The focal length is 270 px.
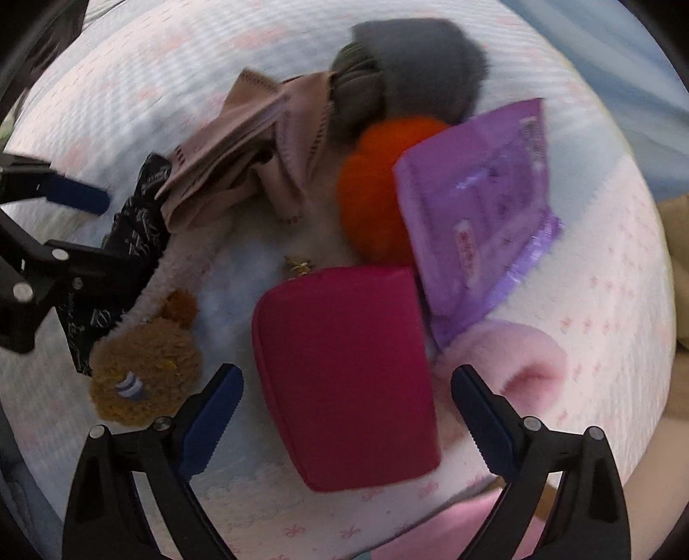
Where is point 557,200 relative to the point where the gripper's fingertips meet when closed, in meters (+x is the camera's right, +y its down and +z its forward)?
(0.151, -0.104, 0.007)

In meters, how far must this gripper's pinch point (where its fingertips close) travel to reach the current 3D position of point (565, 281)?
0.151

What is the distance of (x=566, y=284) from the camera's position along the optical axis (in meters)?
0.131

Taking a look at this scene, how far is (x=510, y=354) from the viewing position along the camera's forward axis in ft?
0.307

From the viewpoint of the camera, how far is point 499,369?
3.62 inches

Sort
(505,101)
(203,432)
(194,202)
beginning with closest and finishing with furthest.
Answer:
(203,432)
(194,202)
(505,101)

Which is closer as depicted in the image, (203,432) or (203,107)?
(203,432)

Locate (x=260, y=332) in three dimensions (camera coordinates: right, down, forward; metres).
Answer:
(-0.029, 0.013, 0.088)

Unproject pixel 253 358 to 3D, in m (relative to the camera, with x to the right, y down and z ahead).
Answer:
(-0.041, 0.029, 0.113)

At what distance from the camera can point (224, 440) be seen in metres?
0.107

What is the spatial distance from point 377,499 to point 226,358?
108 mm

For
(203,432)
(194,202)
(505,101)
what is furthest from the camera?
(505,101)

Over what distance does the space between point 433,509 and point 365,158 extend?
0.191 metres

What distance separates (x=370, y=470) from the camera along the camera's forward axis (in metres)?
0.087

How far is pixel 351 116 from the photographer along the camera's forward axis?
0.111 metres

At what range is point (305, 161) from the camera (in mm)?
115

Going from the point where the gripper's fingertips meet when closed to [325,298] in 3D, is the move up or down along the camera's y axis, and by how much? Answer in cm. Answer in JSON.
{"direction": "up", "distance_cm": 3.5}

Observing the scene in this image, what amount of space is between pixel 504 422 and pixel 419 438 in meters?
0.034

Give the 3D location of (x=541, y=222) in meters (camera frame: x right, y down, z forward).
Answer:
(0.124, -0.045, 0.129)

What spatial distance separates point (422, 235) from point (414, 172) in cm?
2.2

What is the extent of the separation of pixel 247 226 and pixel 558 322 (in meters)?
0.188

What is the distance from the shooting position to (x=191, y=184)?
95 mm

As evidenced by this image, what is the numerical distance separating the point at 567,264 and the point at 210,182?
8.56 inches

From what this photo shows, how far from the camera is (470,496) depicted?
0.386 ft

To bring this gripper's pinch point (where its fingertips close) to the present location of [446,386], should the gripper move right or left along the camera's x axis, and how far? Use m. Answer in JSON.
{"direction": "right", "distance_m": 0.045}

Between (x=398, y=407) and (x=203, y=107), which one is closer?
(x=398, y=407)
